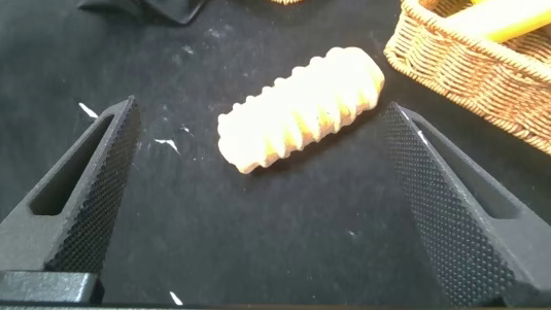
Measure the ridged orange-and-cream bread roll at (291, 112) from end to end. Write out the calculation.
Physical span ~ 14.5 cm
Opposite edges: (221, 150), (377, 67)
Span in pixels = sqrt((377 - 221)**2 + (150 - 67)**2) = 177 px
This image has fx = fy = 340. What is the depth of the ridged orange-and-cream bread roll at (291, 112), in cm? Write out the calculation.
Distance from the camera = focal length * physical span / span in pixels = 340 * 14.5 / 177 = 27.9 cm
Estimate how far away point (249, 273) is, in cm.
24.5
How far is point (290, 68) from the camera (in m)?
0.32
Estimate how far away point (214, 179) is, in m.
0.28
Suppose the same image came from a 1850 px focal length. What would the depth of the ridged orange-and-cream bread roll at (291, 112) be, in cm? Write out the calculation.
Distance from the camera = focal length * physical span / span in pixels = 1850 * 14.5 / 177 = 151.6 cm
